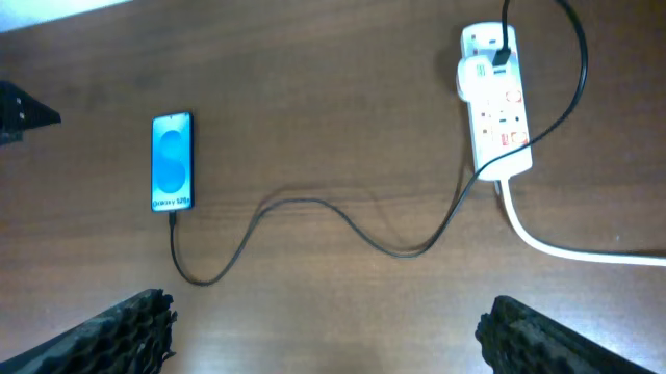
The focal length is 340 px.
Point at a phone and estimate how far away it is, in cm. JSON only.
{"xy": [172, 196], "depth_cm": 52.9}
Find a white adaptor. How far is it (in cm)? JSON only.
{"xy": [489, 84], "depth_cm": 40.6}
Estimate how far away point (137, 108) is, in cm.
58.1
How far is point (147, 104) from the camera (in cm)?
57.8
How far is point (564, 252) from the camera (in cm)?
41.1
